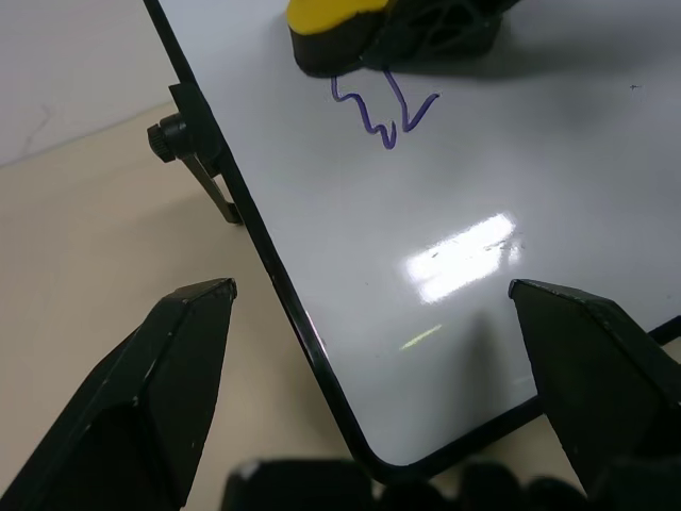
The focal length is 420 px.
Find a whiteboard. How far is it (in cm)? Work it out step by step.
Position in the image: (537, 172)
Endpoints: (420, 75), (420, 459)
Apparent span = 459 - 75 = 384 px
Actual span ~ 12.4 cm
Depth = focal length * actual span / apparent span = 420 * 12.4 / 384 = 13.6 cm
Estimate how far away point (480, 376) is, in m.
0.116
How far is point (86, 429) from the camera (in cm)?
5.6
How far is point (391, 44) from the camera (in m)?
0.136
